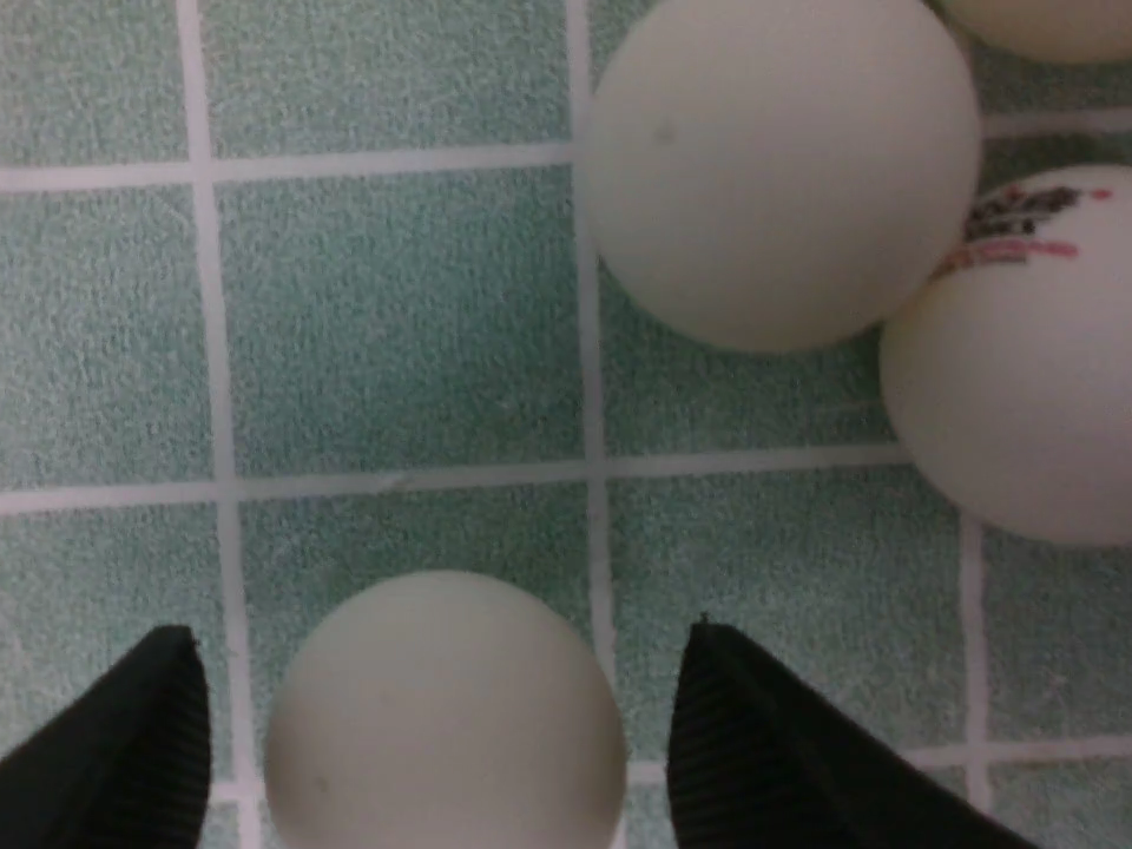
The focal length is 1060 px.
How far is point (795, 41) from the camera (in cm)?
10.2
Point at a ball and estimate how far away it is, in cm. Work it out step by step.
Position in the image: (778, 157)
Endpoints: (578, 176), (978, 176)
Span in the image = 978 - 578 = 400 px
Physical span ≈ 4.0 cm
Depth = focal length · physical span / span in the image = 1060 · 4.0 / 400 = 10.6 cm
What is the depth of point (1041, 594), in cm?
13.8
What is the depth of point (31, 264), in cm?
13.2
